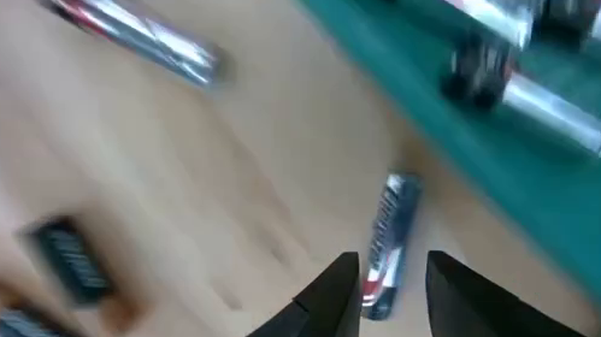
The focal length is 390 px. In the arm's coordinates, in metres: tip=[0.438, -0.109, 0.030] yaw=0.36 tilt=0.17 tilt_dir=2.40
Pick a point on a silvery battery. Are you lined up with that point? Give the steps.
Silvery battery: at (392, 225)
Where the gripper would land: (390, 247)
Error right in the image ≈ 0.001 m
Error up in the image ≈ 0.007 m
Image right, in the arm's axes = (cos(yaw), sin(yaw)) = (cos(0.36), sin(0.36)) = (0.936, 0.352)
Image up, in the arm's axes = (-sin(yaw), cos(yaw)) = (-0.352, 0.936)
Move = error right × image right + error up × image up = 0.001 × (0.936, 0.352) + 0.007 × (-0.352, 0.936) = (-0.002, 0.007) m
Goal = tip + move = (0.438, -0.109) + (-0.002, 0.007) = (0.436, -0.102) m
Distance to move = √((-0.002)² + 0.007²) = 0.007 m
Lined up (within 0.02 m)? 0.007 < 0.02, so yes
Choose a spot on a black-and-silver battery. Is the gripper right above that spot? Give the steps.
Black-and-silver battery: at (98, 12)
Where the gripper would land: (390, 247)
Error right in the image ≈ -0.091 m
Error up in the image ≈ 0.073 m
Image right, in the arm's axes = (cos(yaw), sin(yaw)) = (cos(0.36), sin(0.36)) = (0.936, 0.352)
Image up, in the arm's axes = (-sin(yaw), cos(yaw)) = (-0.352, 0.936)
Move = error right × image right + error up × image up = -0.091 × (0.936, 0.352) + 0.073 × (-0.352, 0.936) = (-0.111, 0.036) m
Goal = tip + move = (0.438, -0.109) + (-0.111, 0.036) = (0.327, -0.073) m
Distance to move = √((-0.111)² + 0.036²) = 0.117 m
Lined up (within 0.02 m)? 0.117 ≥ 0.02, so no
